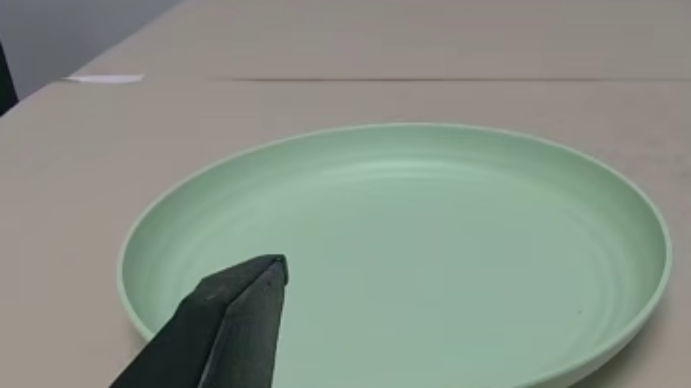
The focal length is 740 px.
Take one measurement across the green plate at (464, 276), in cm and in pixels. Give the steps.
Physical span ≈ 18.1 cm
Edges: (119, 276), (667, 276)
Span in the image = 667 − 119 = 548 px
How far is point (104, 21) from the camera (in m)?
1.474
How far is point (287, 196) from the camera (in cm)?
32.9
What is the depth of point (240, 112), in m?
0.458
